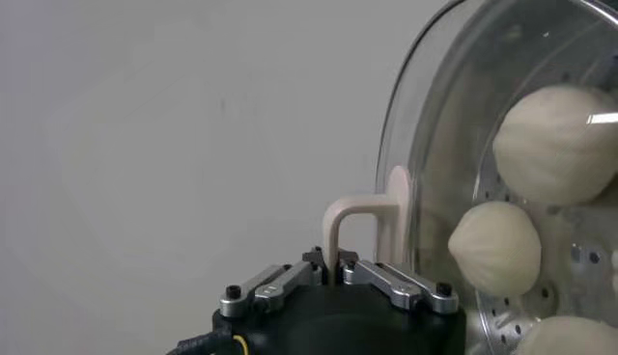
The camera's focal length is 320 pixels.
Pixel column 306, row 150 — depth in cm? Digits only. 49.2
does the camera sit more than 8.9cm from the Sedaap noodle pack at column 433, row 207 Not in this picture.
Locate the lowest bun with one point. column 570, row 338
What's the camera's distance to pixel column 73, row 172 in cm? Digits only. 50.3
